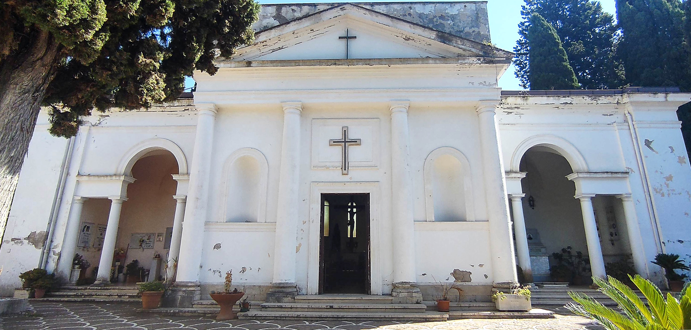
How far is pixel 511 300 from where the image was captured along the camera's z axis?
7.89 m

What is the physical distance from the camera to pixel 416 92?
9.48m

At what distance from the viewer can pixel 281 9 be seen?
45.9 feet

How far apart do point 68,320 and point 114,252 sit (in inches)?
254

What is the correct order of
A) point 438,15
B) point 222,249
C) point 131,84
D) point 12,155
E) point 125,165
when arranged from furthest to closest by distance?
point 438,15 > point 125,165 > point 222,249 > point 131,84 > point 12,155

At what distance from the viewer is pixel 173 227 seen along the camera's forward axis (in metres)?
11.0

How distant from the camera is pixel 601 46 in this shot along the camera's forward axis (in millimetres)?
21984

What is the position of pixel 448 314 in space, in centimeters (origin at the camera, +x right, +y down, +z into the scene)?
(198, 289, 748)

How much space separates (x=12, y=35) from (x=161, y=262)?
9844mm

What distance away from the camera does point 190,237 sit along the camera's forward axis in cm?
882

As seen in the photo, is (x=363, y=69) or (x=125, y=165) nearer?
(x=363, y=69)

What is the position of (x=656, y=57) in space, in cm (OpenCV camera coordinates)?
(1444, -500, 1802)

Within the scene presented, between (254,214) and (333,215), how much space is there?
287cm

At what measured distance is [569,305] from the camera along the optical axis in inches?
295

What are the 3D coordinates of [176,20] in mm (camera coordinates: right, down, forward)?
(-2896, -2461, 6625)

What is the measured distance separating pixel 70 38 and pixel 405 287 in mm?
7150

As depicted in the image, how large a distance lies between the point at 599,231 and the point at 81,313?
14.4 m

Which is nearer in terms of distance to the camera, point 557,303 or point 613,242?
point 557,303

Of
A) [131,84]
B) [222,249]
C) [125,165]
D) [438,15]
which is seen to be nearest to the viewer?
[131,84]

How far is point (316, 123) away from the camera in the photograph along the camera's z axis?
9.79 m

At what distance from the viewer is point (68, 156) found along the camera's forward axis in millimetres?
11703

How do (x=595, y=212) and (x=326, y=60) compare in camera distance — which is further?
(x=595, y=212)

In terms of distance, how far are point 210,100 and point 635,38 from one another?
20443mm
